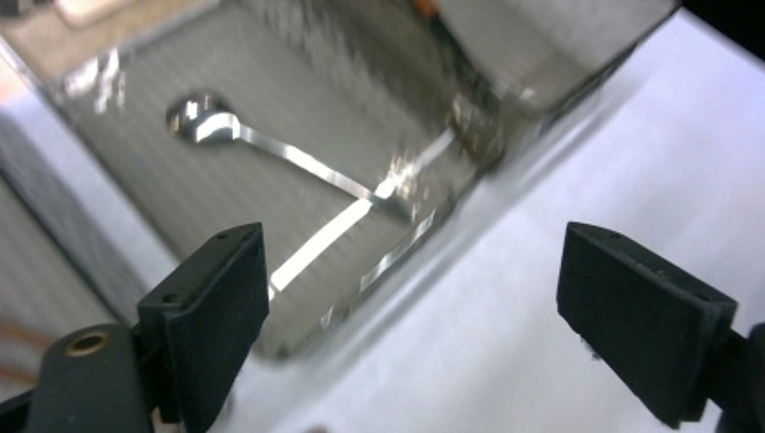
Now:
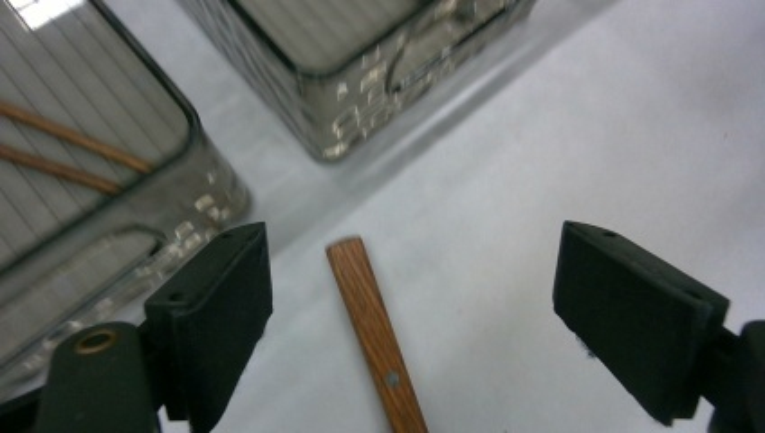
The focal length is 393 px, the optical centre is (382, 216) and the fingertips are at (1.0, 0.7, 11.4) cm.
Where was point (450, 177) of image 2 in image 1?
[403, 360]
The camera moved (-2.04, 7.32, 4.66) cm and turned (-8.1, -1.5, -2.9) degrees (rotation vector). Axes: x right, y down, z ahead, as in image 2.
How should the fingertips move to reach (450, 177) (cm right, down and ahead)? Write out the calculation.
In image 1: (403, 360)
Lens distortion: small
Corrected for the turn = (403, 360) rotated by (8.1, 1.5, 2.9) degrees = (407, 301)
Parallax in y = 301 - 177 = 124 px
Pixels from centre = 301 - 216 = 85 px
Depth = (focal length * move down - pixels from centre * move ahead) / parallax = (393 * 7.32 - 85 * 4.66) / 124 = (2876.76 - 396.1) / 124 = 2480.66 / 124 = 20.0 cm
Right of the camera = (x - centre x) * depth / focal length = (450 - 382) * 20.0 / 393 = 3.5 cm
Down from the camera = (y - centre y) * depth / focal length = (177 - 216) * 20.0 / 393 = -2.0 cm
Offset = (right, down, depth) - fingertips = (3.5, -2.0, 20.0) - (1.0, 0.7, 11.4) = (2.5, -2.7, 8.6) cm
Between the fingers? no
